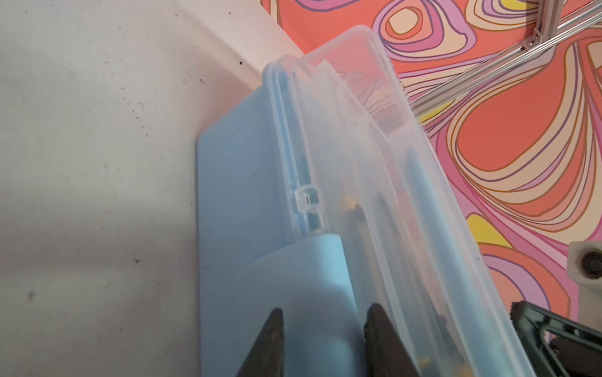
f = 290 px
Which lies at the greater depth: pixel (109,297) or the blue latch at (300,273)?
Pixel (109,297) is deeper.
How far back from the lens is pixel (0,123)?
Maybe 11.5 centimeters.
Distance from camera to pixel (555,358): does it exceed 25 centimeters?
no
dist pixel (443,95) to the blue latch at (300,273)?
77.0 centimeters
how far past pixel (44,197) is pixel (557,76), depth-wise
Depth difference is 47.7 centimeters.
